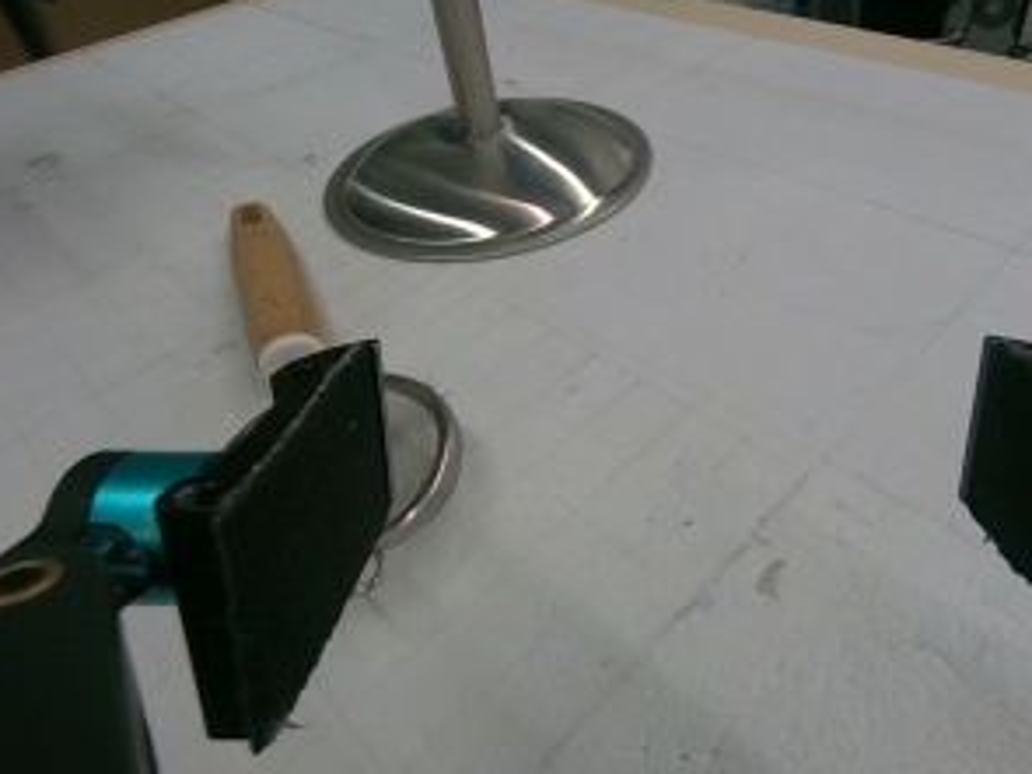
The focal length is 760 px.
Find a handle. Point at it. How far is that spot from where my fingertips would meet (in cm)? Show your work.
Where the fingertips would meet: pixel (657, 397), depth ≈ 11.2 cm
Handle: pixel (274, 302), depth ≈ 24.7 cm
Ahead = object depth - fingertip depth = 24.7 - 11.2 = 13.5 cm
Right of the fingertips ≈ -11.4 cm
Down from the fingertips ≈ -2.3 cm
Distance = sqrt(ahead^2 + right^2 + down^2) = sqrt(13.5^2 + (-11.4)^2 + (-2.3)^2) = 17.8 cm
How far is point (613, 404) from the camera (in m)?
0.224
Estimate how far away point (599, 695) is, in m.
0.159
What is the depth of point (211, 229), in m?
0.331
